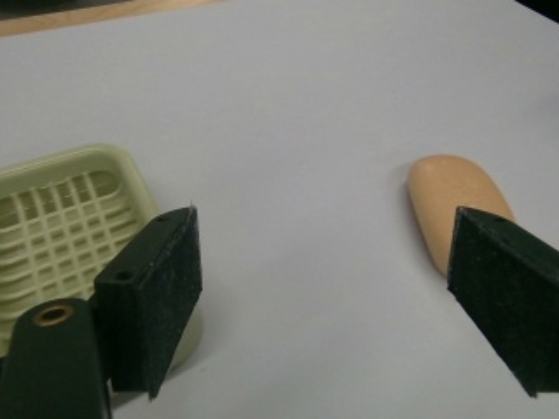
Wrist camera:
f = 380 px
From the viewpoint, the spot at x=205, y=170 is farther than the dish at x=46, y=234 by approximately 6 centimetres.
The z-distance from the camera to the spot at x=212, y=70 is 31 centimetres.
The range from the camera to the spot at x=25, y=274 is 17 centimetres.
